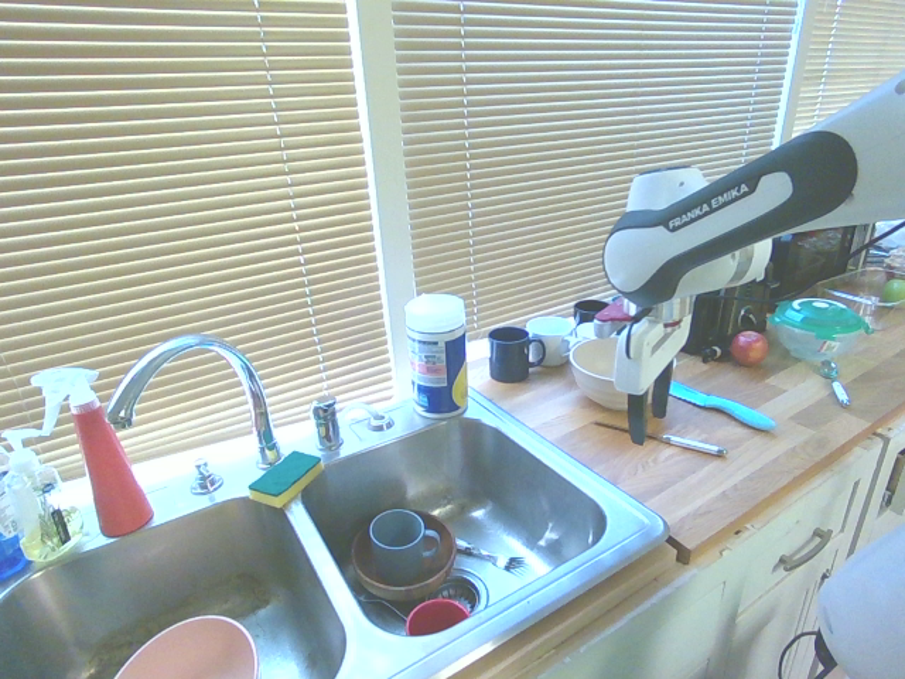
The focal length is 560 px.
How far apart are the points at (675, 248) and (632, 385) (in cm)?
20.7
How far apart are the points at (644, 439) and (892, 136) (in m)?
0.456
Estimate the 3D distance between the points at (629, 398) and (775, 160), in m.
0.365
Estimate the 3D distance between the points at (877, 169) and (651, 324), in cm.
31.5
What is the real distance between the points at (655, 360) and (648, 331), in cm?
5.4
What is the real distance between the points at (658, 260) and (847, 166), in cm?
16.9
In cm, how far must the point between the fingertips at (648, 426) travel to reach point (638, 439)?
4.8
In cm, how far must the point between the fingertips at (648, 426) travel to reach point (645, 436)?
4.9
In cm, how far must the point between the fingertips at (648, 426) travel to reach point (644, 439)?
5.0
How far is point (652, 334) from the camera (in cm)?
67.4
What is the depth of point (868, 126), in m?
0.388
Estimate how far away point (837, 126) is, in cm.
40.3
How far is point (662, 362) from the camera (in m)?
0.726
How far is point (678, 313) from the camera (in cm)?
68.5
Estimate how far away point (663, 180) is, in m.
0.634
